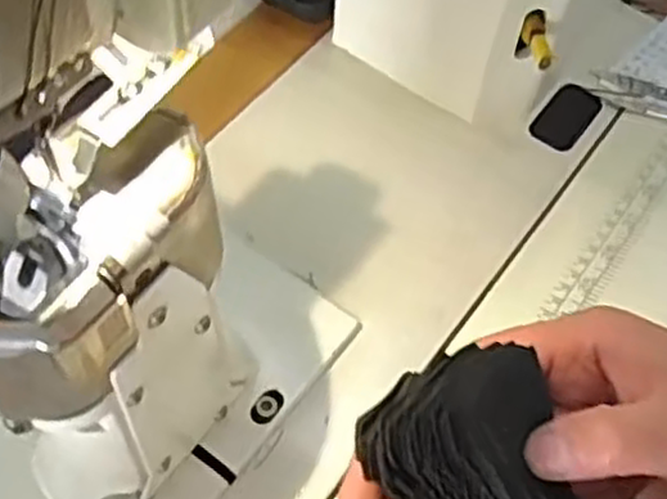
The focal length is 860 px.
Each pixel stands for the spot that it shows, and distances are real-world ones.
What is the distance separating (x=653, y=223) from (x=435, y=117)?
0.141 metres

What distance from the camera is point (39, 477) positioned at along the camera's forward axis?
38.3 centimetres

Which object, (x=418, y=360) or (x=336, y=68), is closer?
(x=418, y=360)

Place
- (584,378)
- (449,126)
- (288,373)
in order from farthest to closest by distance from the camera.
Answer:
(449,126) > (288,373) > (584,378)

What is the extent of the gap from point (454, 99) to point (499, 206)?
0.074 meters

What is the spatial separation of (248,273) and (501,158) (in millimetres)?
165

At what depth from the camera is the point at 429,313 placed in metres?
0.448

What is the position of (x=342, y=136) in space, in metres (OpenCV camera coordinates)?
(0.005, -0.065, 0.501)

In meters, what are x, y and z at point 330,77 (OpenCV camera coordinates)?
(-0.001, -0.105, 0.528)

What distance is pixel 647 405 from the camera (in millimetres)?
264

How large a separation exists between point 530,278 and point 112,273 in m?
0.264

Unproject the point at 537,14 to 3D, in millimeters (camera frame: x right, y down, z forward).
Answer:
(106, -121, 443)

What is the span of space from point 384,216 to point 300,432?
130 millimetres

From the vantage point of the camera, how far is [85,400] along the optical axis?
0.943 feet

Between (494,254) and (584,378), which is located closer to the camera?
(584,378)

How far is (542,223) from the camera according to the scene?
47.5cm

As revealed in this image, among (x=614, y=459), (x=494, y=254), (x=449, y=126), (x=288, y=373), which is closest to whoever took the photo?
(x=614, y=459)

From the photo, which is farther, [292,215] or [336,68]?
[336,68]

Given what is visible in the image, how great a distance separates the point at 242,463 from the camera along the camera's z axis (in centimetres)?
39.6

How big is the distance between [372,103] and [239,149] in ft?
0.292

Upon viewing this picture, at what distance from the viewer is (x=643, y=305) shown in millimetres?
438

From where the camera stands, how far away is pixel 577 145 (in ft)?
1.664

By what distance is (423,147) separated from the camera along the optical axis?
50.4cm
